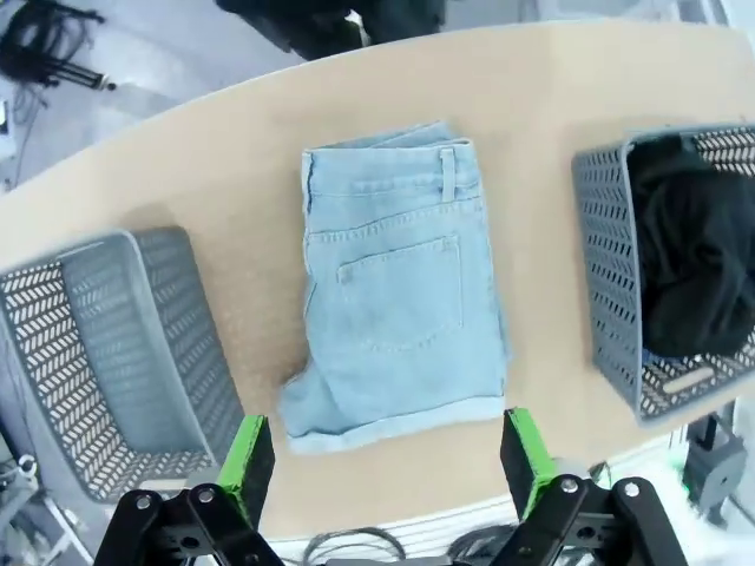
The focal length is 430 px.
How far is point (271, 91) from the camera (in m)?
0.413
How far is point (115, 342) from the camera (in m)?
0.472
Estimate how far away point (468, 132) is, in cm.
42.5
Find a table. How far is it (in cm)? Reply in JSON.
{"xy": [178, 155], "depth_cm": 42.7}
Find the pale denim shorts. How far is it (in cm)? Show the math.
Position in the image: (401, 296)
Edges: (305, 298), (492, 273)
Apparent size = sqrt((492 - 305)^2 + (298 - 273)^2) = 189 px
Actual size ≈ 19.6 cm
Depth = focal length * actual size / apparent size = 430 * 19.6 / 189 = 44.6 cm
